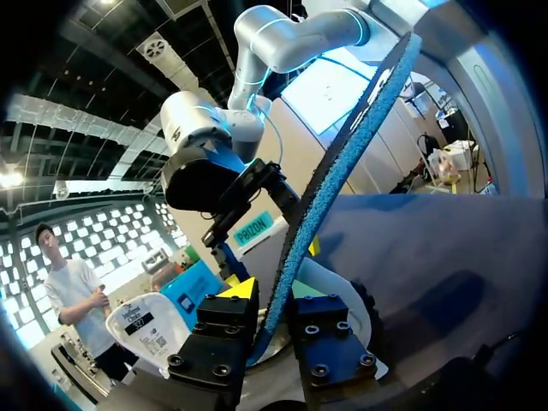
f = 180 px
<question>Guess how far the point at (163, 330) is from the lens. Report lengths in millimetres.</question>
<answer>Around 124 mm</answer>
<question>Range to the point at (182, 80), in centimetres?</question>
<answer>Around 361.2 cm</answer>
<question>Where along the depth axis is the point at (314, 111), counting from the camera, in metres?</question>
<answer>Around 1.675 m</answer>
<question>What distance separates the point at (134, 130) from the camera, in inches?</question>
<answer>Around 157.0 in</answer>
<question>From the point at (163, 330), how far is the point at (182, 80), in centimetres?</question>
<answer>Around 560.9 cm</answer>
